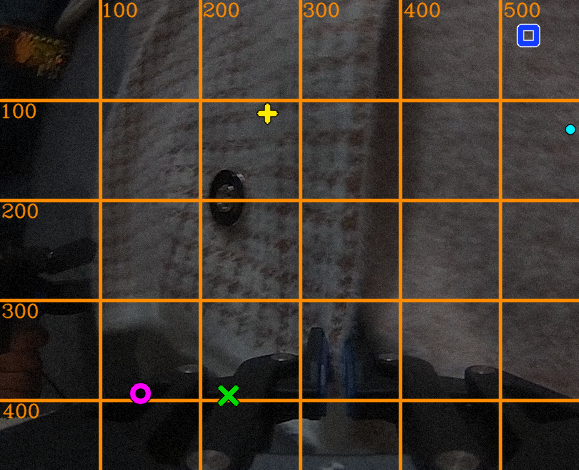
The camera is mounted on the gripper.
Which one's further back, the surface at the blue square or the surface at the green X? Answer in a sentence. Between the surface at the blue square and the surface at the green X, the greater distance from the camera belongs to the surface at the blue square.
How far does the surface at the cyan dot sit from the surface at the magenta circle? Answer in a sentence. The surface at the magenta circle and the surface at the cyan dot sit about 141 mm from each other.
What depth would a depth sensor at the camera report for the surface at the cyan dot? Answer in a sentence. From the viewpoint of this photo, the surface at the cyan dot is 108 mm away.
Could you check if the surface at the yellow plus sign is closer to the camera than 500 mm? Yes
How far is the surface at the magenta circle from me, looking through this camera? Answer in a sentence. From the viewpoint of this photo, the surface at the magenta circle is 89 mm away.
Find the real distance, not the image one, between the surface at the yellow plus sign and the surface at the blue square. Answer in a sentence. As the crow flies, the surface at the yellow plus sign to the surface at the blue square is 123 mm.
